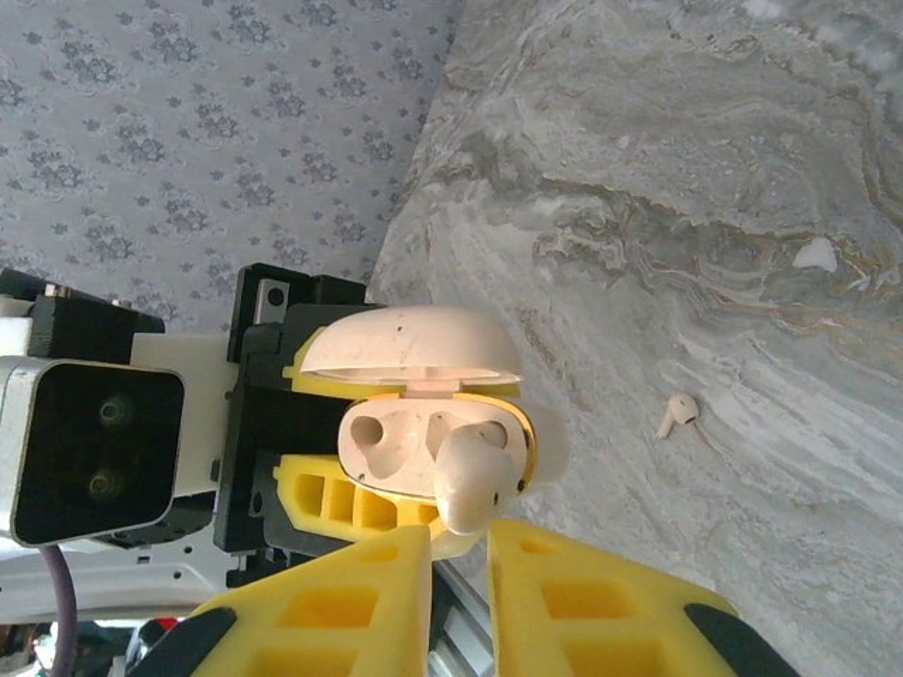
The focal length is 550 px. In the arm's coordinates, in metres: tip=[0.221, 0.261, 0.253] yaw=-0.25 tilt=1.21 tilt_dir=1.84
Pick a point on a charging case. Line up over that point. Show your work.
Charging case: at (438, 366)
Going straight down, the gripper lands at: (459, 547)
Offset right in the picture: about 0.000 m
Offset up in the picture: about 0.033 m
Picture right, in the arm's axes = (cos(yaw), sin(yaw)) = (cos(-0.25), sin(-0.25)) = (0.969, -0.247)
Picture up, in the arm's axes = (-sin(yaw), cos(yaw)) = (0.247, 0.969)
Move = offset right * picture right + offset up * picture up = 0.000 * (0.969, -0.247) + 0.033 * (0.247, 0.969) = (0.008, 0.032) m
Goal = tip + move = (0.221, 0.261) + (0.008, 0.032) = (0.229, 0.293) m
Length of the move = sqrt(0.008^2 + 0.032^2) = 0.033 m
Lined up before the move (within 0.02 m)? 0.033 >= 0.02, so no
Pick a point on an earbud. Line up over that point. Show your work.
Earbud: at (682, 412)
Going straight down, the gripper lands at: (459, 547)
Offset right in the picture: about -0.080 m (as if seen from straight overhead; perspective puts the point's pixel right of the landing spot)
Offset up in the picture: about 0.101 m
Picture right, in the arm's axes = (cos(yaw), sin(yaw)) = (cos(-0.25), sin(-0.25)) = (0.969, -0.247)
Picture up, in the arm's axes = (-sin(yaw), cos(yaw)) = (0.247, 0.969)
Move = offset right * picture right + offset up * picture up = -0.080 * (0.969, -0.247) + 0.101 * (0.247, 0.969) = (-0.053, 0.118) m
Goal = tip + move = (0.221, 0.261) + (-0.053, 0.118) = (0.168, 0.379) m
Length of the move = sqrt((-0.053)^2 + 0.118^2) = 0.129 m
Lined up before the move (within 0.02 m)? 0.129 >= 0.02, so no
